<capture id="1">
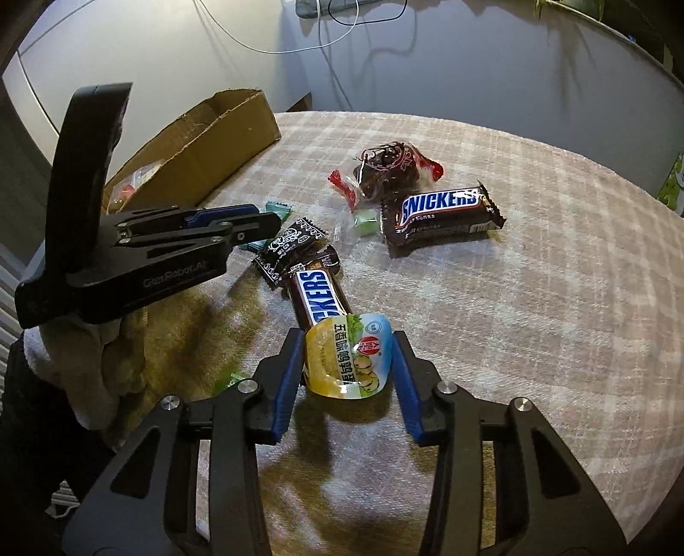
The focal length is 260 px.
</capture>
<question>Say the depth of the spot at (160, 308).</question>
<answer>In this image, the depth of the spot at (160, 308) is roughly 17.8 cm.</answer>
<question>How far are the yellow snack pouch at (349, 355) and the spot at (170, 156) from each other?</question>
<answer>A straight line from the yellow snack pouch at (349, 355) to the spot at (170, 156) would be 39.0 cm long.</answer>
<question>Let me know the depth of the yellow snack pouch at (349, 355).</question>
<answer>The yellow snack pouch at (349, 355) lies at roughly 10.6 cm from the camera.</answer>
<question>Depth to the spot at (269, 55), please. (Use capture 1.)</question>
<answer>The picture puts the spot at (269, 55) at a depth of 48.6 cm.</answer>
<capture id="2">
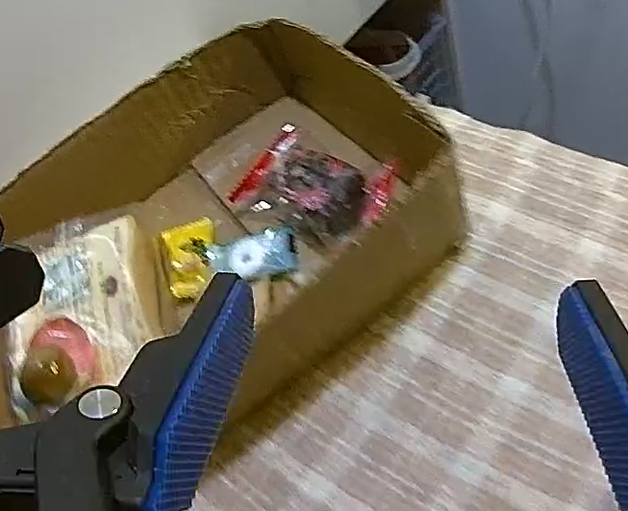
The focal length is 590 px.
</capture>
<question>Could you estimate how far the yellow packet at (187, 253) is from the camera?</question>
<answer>Seen from the camera, the yellow packet at (187, 253) lies at a depth of 30.1 cm.</answer>
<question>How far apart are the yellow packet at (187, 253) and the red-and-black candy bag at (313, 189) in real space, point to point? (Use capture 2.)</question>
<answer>Straight-line distance, the yellow packet at (187, 253) to the red-and-black candy bag at (313, 189): 7.7 cm.</answer>
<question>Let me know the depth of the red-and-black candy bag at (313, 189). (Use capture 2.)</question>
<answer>The red-and-black candy bag at (313, 189) has a depth from the camera of 27.4 cm.</answer>
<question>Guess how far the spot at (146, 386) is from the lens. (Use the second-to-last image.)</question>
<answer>The spot at (146, 386) lies at roughly 14.2 cm from the camera.</answer>
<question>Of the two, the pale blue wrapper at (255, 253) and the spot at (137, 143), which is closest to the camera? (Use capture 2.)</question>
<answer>Of the spot at (137, 143) and the pale blue wrapper at (255, 253), the one nearer the lens is the pale blue wrapper at (255, 253).</answer>
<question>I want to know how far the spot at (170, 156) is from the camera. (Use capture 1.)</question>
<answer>The distance from the camera to the spot at (170, 156) is 30.9 cm.</answer>
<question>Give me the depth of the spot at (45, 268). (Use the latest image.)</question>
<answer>The picture puts the spot at (45, 268) at a depth of 28.4 cm.</answer>
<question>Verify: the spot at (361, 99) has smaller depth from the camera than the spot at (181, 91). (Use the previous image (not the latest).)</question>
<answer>no</answer>
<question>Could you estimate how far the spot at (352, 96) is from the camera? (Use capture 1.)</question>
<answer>The scene depth at the spot at (352, 96) is 64.6 cm.</answer>
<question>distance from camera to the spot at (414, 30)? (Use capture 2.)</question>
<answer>Along the camera's viewing axis, the spot at (414, 30) is 77.0 cm out.</answer>
